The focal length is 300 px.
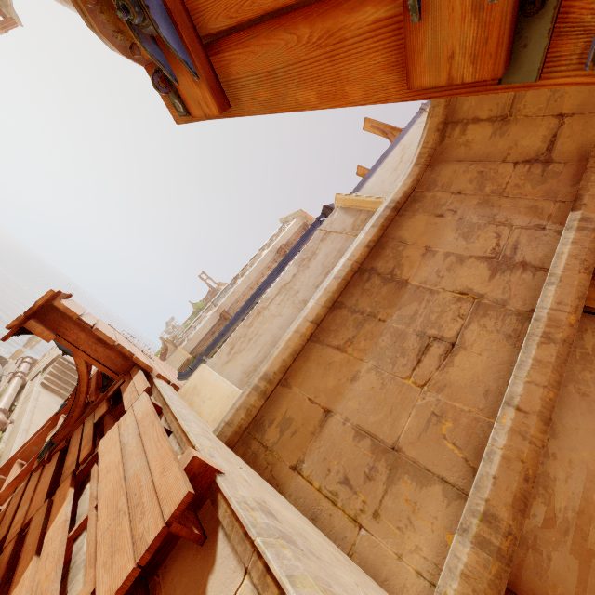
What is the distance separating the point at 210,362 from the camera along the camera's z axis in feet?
15.0

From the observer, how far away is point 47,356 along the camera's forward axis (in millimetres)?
20672

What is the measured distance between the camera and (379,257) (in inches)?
176

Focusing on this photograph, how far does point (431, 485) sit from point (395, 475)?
30 cm

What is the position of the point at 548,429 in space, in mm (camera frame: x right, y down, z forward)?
(2087, 1104, 2479)

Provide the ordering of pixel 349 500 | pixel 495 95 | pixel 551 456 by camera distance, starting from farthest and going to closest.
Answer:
1. pixel 495 95
2. pixel 551 456
3. pixel 349 500

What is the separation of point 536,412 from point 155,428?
318cm

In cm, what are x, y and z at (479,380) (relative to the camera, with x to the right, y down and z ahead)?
(182, 83, 298)

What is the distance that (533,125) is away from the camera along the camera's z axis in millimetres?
4578

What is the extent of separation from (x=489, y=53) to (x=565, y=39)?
150 mm

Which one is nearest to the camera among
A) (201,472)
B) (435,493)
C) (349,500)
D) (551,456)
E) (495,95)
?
(201,472)

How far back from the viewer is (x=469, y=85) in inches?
30.6

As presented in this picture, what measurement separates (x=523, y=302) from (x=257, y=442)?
337cm

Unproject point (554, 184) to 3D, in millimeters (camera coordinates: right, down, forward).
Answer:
(3612, -1587, 4180)

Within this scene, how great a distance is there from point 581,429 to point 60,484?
524 cm

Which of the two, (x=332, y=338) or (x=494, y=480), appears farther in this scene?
(x=332, y=338)

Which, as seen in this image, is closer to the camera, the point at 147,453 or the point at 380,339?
the point at 147,453

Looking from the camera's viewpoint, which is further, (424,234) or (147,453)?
(424,234)

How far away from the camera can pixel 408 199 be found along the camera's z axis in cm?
511

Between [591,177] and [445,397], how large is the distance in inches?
143

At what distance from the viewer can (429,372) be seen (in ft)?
10.5

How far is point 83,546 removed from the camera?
204cm

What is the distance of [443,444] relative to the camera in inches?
108
